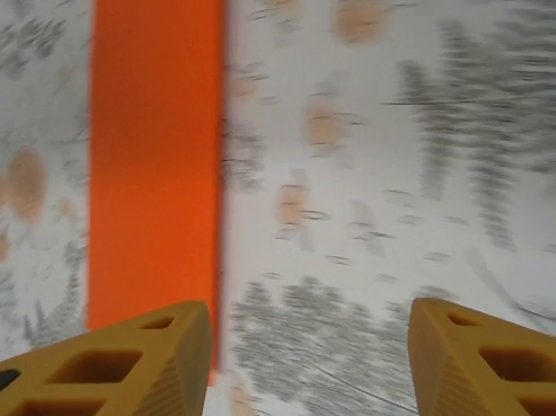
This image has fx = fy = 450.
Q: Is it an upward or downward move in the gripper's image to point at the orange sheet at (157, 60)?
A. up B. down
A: A
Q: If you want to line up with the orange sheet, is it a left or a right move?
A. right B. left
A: B
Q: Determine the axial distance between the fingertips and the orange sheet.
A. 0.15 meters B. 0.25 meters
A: A
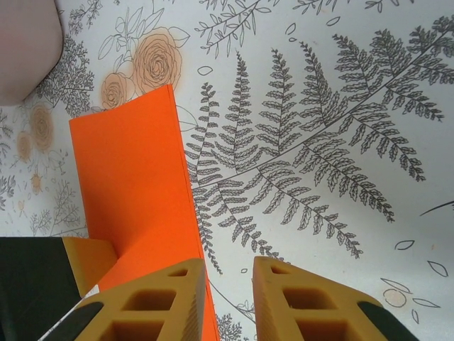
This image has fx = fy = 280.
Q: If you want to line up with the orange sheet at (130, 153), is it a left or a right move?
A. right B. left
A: B
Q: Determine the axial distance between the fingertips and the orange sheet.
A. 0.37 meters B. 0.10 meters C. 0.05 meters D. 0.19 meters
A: B
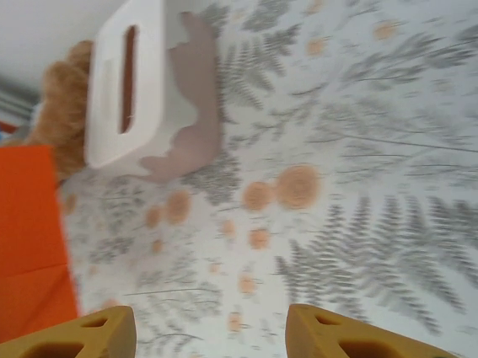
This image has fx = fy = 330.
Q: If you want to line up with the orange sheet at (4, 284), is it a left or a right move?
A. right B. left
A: B
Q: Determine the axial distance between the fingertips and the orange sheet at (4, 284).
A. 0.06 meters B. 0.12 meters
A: B
